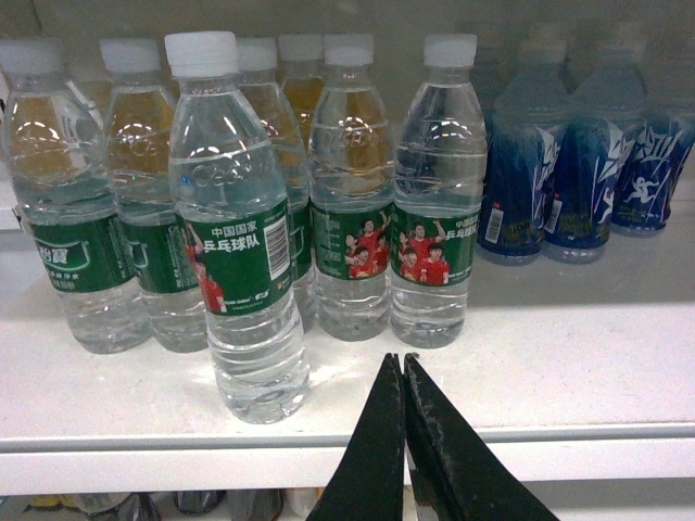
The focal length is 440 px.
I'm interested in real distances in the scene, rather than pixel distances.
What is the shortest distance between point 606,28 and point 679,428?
34.8 centimetres

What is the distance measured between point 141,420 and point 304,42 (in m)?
0.287

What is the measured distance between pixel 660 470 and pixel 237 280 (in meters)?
0.300

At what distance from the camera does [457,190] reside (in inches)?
11.16

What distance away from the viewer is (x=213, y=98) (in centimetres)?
19.9

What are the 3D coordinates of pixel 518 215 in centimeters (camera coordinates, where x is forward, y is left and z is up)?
(43.9, -16.6, 6.0)

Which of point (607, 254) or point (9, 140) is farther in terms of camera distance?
point (607, 254)

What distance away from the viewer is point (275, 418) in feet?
0.946

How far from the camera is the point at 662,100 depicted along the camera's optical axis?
44.3 centimetres

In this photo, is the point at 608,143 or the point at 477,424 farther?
the point at 608,143

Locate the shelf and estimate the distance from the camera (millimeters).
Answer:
(608, 359), 336 millimeters

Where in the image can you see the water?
(244, 250)

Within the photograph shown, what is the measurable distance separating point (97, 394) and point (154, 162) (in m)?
0.174

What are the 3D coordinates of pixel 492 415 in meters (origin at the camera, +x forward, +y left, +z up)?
(0.292, -0.093, -0.095)

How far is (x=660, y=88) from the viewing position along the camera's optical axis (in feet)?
1.451

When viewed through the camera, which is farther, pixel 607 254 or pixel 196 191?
pixel 607 254

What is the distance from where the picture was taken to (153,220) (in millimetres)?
285

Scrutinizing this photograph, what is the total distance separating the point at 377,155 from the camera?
0.287 m

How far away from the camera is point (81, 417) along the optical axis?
296mm
